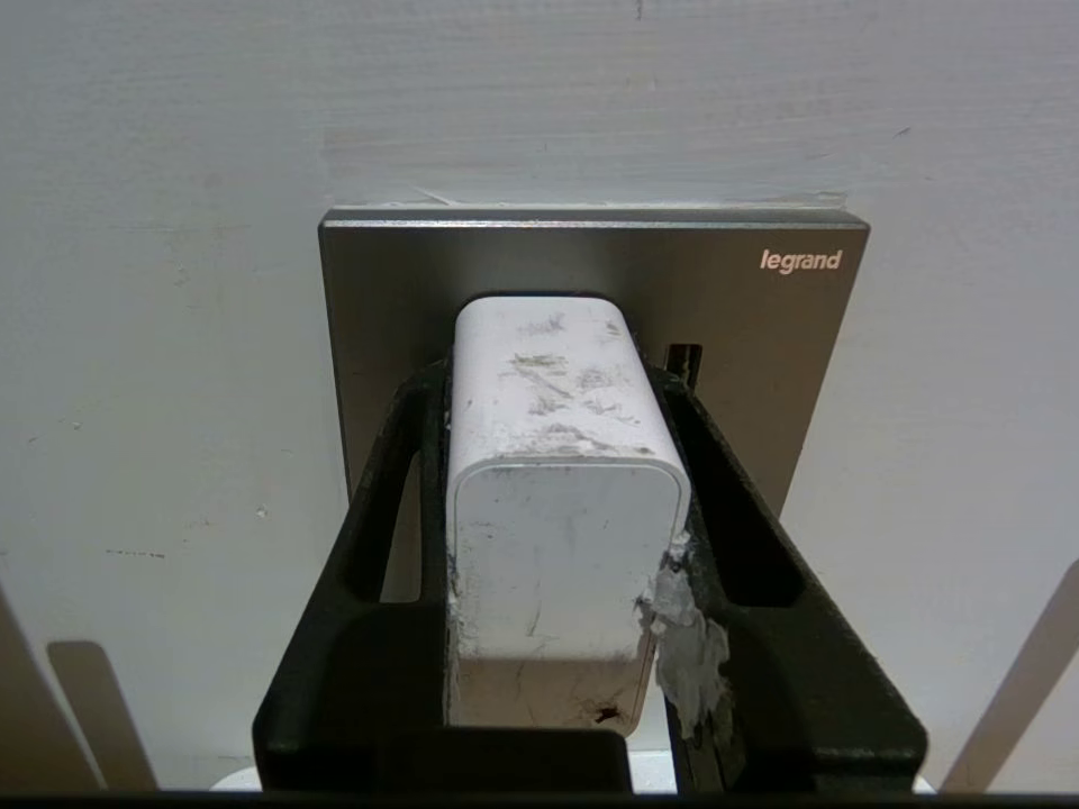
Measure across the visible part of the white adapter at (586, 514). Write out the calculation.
Actual span ≈ 3.0 cm
Edge pixels: (446, 508), (685, 519)
Apparent span = √((685 − 446)² + (519 − 508)²) = 239 px
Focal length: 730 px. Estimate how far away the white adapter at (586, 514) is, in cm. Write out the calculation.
Distance from the camera = focal length × actual span / apparent span = 730 × 3.0 / 239 = 9.2 cm
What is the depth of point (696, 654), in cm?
8.3
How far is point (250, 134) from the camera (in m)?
0.11
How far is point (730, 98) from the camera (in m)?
0.11
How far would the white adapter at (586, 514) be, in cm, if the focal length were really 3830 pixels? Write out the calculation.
Distance from the camera = focal length × actual span / apparent span = 3830 × 3.0 / 239 = 48.1 cm
